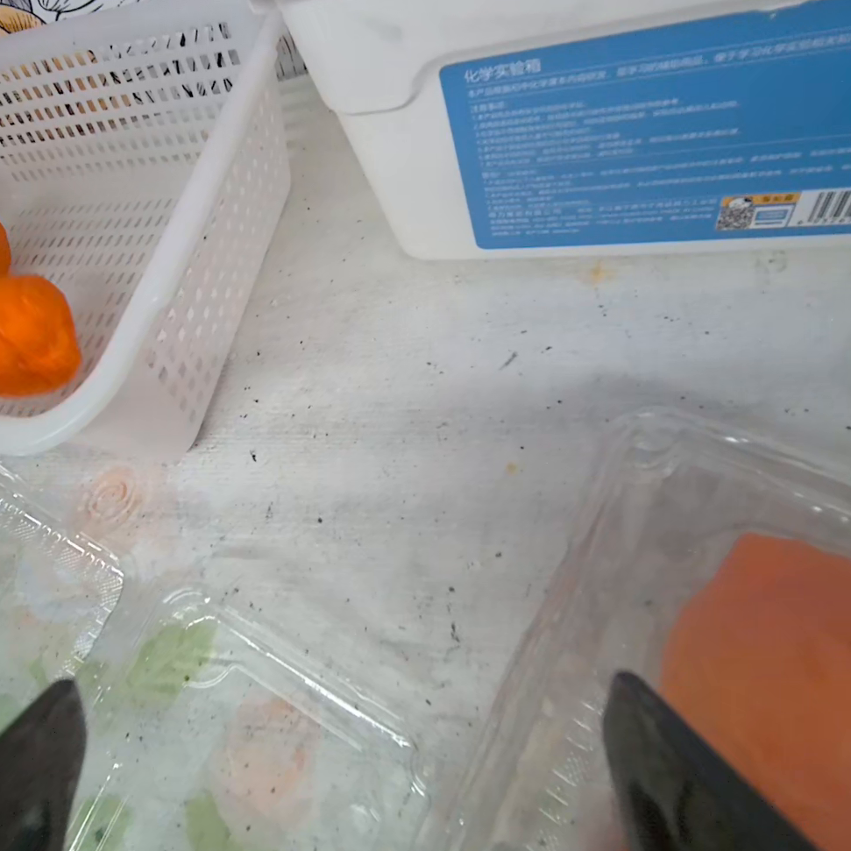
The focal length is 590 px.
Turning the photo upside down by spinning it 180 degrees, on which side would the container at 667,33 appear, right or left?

Left

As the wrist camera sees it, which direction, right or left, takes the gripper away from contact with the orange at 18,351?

Right

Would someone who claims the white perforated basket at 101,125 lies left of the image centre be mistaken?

No

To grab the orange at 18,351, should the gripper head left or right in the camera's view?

Left

